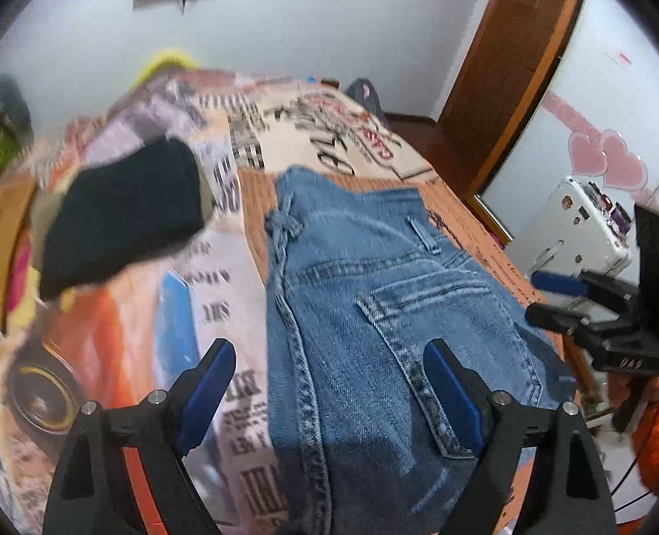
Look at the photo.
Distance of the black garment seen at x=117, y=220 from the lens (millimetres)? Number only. 241
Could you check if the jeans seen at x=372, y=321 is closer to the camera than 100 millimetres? nope
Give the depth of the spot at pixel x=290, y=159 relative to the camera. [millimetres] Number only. 367
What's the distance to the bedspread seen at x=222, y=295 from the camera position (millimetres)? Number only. 203
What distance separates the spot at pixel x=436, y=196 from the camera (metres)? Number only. 0.458
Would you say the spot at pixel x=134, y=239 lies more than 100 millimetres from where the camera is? yep
